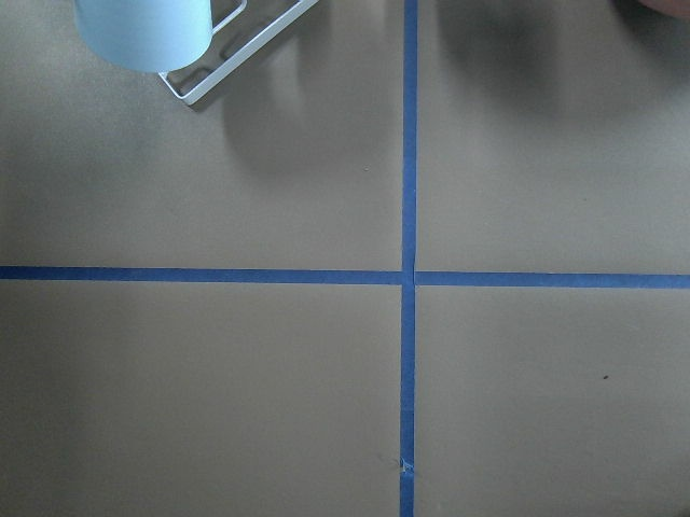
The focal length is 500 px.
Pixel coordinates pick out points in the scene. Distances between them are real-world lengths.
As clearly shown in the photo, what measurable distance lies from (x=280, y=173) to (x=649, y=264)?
267 mm

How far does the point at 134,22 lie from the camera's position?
25.7cm

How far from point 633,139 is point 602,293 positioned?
111 mm

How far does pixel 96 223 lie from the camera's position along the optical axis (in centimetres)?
37.5

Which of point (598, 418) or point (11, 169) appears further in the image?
point (11, 169)

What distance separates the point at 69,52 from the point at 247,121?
0.493ft

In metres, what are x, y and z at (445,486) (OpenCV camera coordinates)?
(0.070, 0.157, 0.350)

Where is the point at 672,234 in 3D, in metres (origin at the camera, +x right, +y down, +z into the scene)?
(0.227, -0.019, 0.347)

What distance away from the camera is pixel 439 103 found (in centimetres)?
36.2

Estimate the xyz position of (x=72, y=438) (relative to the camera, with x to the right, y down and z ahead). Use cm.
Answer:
(-20.1, 13.1, 36.9)

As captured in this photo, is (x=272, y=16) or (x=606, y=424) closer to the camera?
(x=606, y=424)

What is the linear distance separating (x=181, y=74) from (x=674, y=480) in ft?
1.485

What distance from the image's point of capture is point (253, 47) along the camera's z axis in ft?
1.205

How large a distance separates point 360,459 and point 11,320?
0.918 ft

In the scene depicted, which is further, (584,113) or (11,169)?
(11,169)

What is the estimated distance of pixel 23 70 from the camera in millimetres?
384

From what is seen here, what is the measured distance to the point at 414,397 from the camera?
0.354m

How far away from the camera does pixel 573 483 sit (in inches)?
13.57

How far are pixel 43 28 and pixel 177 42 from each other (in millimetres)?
189

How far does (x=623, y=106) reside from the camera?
0.353 metres

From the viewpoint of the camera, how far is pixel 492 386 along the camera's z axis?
351 mm
